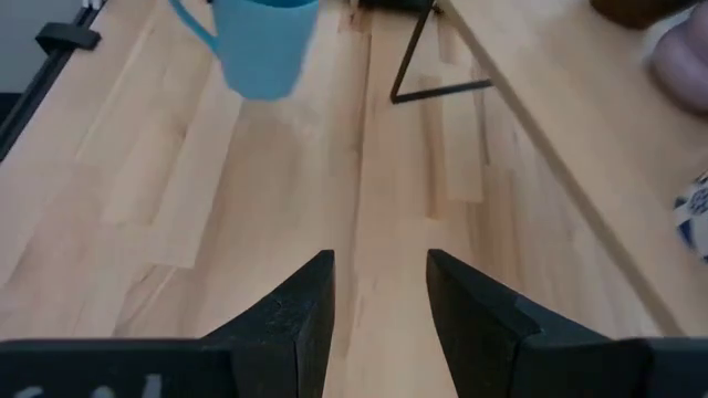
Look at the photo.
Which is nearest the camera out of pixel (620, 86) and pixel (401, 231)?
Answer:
pixel (620, 86)
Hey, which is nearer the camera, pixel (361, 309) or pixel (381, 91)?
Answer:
pixel (361, 309)
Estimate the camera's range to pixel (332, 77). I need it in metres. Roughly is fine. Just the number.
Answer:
0.44
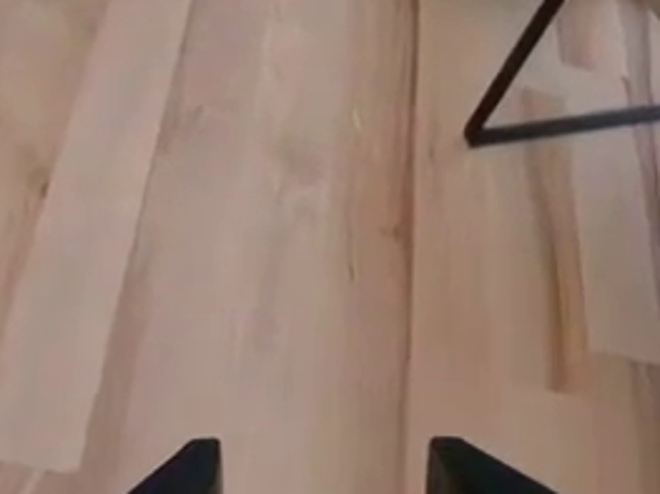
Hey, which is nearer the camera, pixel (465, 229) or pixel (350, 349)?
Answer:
pixel (350, 349)
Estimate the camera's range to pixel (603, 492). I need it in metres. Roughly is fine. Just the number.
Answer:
0.37
